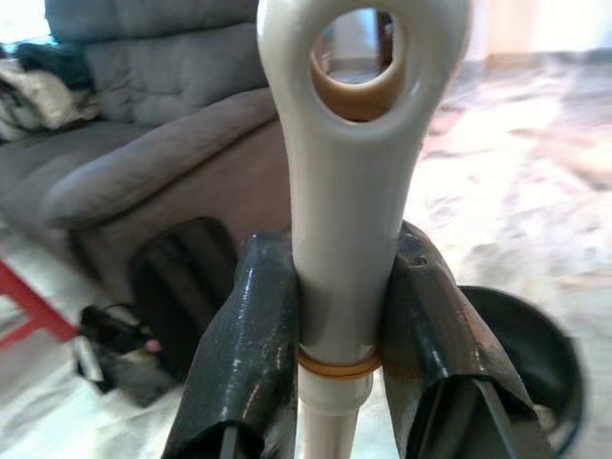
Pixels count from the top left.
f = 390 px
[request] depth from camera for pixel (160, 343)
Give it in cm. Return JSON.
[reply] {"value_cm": 86.8}
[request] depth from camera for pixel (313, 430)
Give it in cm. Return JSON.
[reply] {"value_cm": 10.9}
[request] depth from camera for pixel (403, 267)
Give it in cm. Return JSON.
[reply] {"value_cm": 8.0}
